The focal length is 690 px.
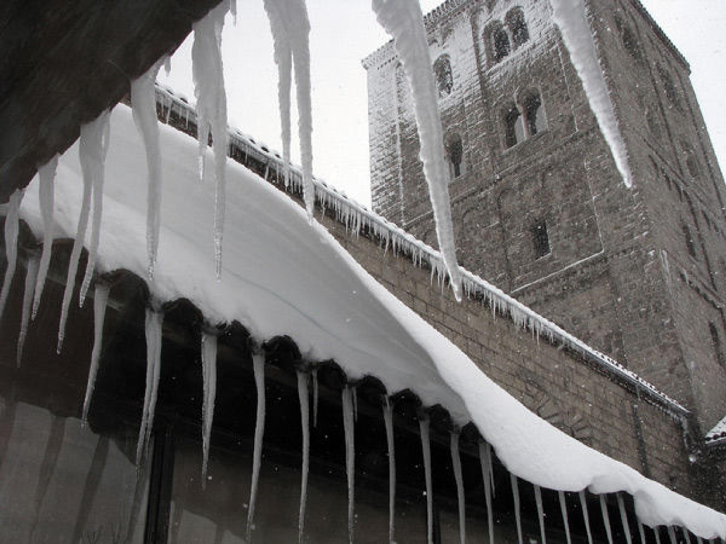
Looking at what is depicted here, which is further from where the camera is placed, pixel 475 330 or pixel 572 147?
pixel 572 147

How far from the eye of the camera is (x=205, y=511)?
9.11 feet

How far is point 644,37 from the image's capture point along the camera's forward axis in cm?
2058

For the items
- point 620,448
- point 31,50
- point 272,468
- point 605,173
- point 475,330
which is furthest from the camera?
point 605,173

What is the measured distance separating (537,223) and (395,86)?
8.22 m

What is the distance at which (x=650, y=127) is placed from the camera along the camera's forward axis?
59.5 ft

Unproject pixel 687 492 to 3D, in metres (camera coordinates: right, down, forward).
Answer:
(5.00, 3.40, 10.63)

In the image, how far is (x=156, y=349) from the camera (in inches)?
87.4

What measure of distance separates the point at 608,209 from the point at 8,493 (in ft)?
49.5

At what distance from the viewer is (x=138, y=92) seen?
4.81 feet

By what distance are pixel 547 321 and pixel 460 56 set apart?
15.6 meters

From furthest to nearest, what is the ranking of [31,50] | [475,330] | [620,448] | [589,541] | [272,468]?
[620,448]
[475,330]
[589,541]
[272,468]
[31,50]

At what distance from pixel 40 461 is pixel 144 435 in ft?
1.19

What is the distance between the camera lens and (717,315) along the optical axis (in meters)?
16.2

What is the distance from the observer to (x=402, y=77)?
2172 centimetres

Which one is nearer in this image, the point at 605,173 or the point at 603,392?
the point at 603,392

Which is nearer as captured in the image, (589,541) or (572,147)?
(589,541)

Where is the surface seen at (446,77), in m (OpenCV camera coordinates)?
(2.72, -6.37, 22.55)

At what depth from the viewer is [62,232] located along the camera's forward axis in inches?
80.4

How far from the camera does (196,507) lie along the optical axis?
275 cm

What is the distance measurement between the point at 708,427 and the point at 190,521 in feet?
39.5

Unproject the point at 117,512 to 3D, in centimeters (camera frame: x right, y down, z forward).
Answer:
(-90, 88, 253)

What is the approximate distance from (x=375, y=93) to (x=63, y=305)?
22411 millimetres
